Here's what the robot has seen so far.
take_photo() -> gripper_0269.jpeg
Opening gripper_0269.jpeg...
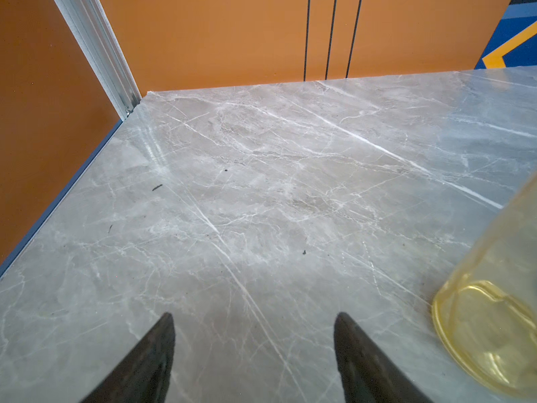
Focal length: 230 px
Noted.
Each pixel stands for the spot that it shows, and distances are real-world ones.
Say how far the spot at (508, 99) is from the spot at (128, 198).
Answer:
Around 0.479m, point to point.
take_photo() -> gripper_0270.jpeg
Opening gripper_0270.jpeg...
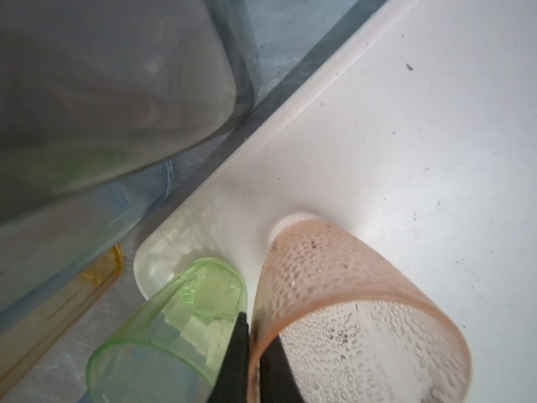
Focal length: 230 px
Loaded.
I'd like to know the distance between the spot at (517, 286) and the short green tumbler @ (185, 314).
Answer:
Straight line: 0.187m.
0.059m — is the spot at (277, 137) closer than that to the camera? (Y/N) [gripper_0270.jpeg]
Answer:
N
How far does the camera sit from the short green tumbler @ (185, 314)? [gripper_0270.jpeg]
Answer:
About 0.110m from the camera.
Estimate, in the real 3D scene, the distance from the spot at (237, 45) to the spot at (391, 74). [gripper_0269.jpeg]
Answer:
Roughly 0.269m in a straight line.
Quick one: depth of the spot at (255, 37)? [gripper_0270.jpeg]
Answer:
It's 0.124m away.
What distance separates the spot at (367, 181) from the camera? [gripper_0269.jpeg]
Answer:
Maybe 0.233m.
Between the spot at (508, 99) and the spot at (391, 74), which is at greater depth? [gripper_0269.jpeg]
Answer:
The spot at (391, 74) is the more distant one.
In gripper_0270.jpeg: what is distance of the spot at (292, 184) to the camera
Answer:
I'd estimate 0.141m.
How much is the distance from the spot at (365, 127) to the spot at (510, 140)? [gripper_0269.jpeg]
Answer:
Estimated: 0.144m.
